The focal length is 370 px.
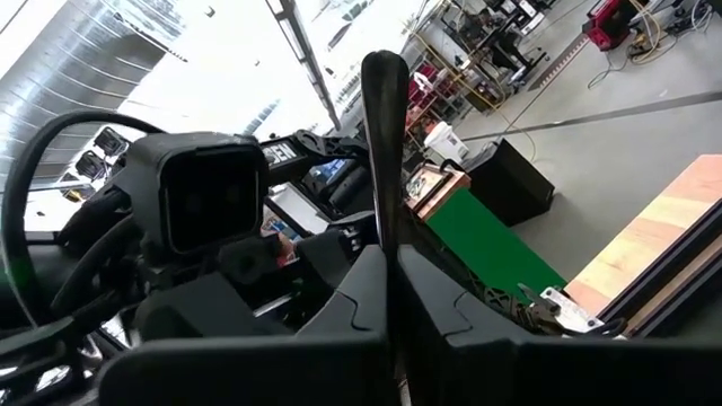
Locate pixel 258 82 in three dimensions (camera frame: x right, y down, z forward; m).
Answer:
(-1.101, -1.305, 4.011)

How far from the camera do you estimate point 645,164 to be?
6.813ft

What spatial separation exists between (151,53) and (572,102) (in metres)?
3.847

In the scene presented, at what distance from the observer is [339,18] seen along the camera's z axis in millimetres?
4579

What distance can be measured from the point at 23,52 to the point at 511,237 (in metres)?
2.826

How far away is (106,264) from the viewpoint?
189 mm

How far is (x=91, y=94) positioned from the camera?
2.591m

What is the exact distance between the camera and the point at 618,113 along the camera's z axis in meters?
2.724

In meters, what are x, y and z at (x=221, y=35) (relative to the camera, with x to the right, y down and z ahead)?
(-1.235, -1.493, 3.271)

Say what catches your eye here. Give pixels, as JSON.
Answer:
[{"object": "thin black spoon", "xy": [384, 135]}]

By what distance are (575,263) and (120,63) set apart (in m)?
3.266

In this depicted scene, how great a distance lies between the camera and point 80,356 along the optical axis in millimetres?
129

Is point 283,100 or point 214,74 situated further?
point 283,100

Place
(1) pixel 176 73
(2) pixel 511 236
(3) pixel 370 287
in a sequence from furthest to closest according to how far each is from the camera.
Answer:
1. (1) pixel 176 73
2. (2) pixel 511 236
3. (3) pixel 370 287

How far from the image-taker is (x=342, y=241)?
0.574ft

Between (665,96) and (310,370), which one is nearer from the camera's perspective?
(310,370)

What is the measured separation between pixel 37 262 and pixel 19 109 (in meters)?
2.855

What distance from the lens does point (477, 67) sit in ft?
16.084
